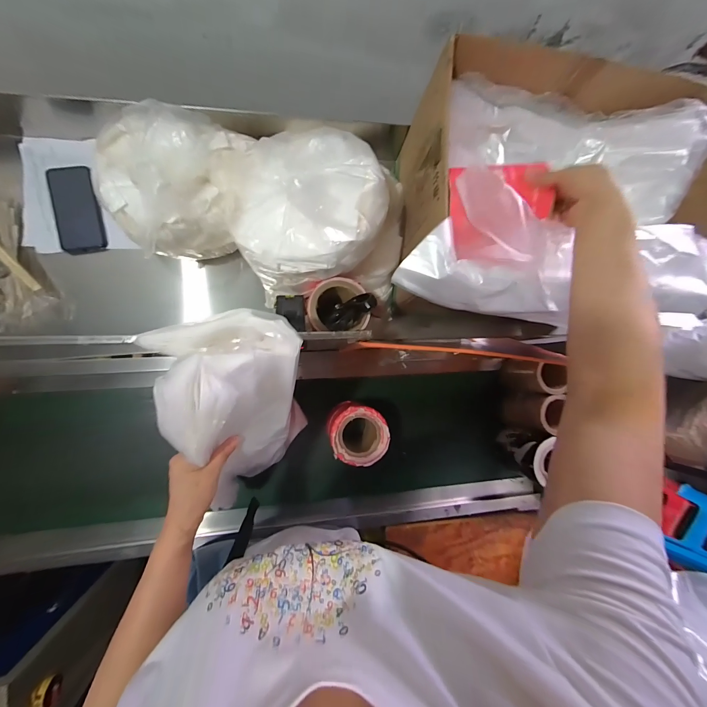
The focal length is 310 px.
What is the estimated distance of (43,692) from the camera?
2.362 feet

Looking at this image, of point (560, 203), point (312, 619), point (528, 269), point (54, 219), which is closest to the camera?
point (312, 619)

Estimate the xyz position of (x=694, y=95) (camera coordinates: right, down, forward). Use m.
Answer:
(0.513, -0.389, 0.467)

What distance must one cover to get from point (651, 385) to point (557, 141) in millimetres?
521

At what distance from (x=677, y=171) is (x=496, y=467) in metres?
0.73

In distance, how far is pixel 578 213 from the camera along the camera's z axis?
1.191ft

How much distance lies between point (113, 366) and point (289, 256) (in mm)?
554

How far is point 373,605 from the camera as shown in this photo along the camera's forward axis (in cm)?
24.0

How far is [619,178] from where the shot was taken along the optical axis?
21.20 inches

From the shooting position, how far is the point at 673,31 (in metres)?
0.66

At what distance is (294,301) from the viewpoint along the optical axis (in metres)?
0.50

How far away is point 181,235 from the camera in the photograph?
0.52 meters

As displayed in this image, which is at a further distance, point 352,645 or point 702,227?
point 702,227

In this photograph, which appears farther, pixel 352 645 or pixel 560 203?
pixel 560 203

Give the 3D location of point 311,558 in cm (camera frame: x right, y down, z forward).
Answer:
(-3.8, 18.9, 28.6)

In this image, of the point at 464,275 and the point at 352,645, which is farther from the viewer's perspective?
the point at 464,275

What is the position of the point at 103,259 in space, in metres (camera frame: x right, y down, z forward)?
(-0.531, -0.200, 0.659)

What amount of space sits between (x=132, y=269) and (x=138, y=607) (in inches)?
26.34

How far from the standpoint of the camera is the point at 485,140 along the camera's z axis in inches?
21.21

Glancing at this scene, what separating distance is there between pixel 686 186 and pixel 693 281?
0.16 meters

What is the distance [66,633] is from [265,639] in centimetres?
98.1

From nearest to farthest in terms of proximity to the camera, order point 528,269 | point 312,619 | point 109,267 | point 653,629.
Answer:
point 653,629, point 312,619, point 528,269, point 109,267

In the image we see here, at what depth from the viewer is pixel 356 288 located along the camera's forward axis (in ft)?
1.72
